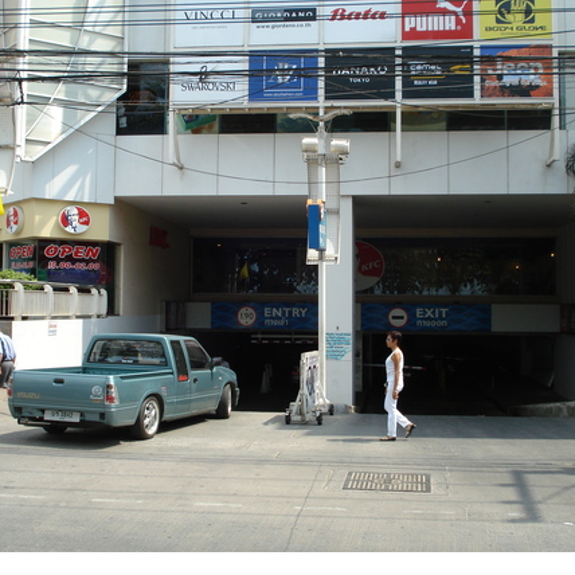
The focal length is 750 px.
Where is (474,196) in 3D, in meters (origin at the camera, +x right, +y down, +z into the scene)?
(5.08, -2.46, 20.23)

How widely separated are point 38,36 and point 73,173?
364cm

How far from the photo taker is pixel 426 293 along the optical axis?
28125mm

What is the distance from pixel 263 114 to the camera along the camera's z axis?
20.2 m

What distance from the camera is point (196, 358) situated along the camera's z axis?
44.1 feet

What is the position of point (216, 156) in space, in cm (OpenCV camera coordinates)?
(-191, -354, 1998)

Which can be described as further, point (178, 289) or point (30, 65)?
point (178, 289)

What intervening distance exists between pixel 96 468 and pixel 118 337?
3.64 meters

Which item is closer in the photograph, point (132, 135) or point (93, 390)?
point (93, 390)

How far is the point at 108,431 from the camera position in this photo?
40.0 ft

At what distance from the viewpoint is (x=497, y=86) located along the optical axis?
18332mm

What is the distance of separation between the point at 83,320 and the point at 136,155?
4713 millimetres

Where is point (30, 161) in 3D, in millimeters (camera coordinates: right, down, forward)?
(-6729, -3282, 19245)

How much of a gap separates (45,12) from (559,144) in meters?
13.7

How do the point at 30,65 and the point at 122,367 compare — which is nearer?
the point at 122,367

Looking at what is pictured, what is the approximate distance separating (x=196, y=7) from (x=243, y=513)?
49.8ft

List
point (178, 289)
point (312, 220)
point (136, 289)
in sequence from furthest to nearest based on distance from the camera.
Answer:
1. point (178, 289)
2. point (136, 289)
3. point (312, 220)

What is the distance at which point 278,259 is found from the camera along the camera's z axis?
28.9m

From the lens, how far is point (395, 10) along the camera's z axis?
18679 mm

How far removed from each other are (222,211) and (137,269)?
324cm

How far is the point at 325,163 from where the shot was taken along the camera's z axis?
15.7m

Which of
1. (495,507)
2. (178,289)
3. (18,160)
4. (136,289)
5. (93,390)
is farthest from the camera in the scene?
(178,289)

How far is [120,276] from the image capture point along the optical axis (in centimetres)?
2147
